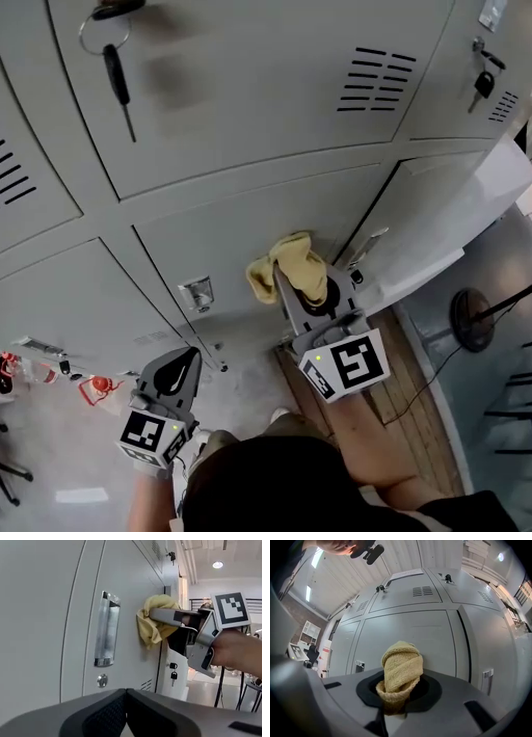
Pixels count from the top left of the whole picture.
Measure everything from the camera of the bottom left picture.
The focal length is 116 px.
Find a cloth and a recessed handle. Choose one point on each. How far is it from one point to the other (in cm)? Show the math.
Cloth: at (152, 619), depth: about 24.6 cm
Recessed handle: at (106, 639), depth: about 17.0 cm
Gap in the image plane: about 9.8 cm
Depth gap = 24.6 - 17.0 = 7.6 cm
Straight-line distance = sqrt(gap in the image plane^2 + depth gap^2) = sqrt(9.8^2 + 7.6^2) = 12.4 cm
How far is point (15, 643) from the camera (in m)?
0.08
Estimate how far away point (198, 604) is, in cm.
509.5
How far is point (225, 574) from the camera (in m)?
3.88
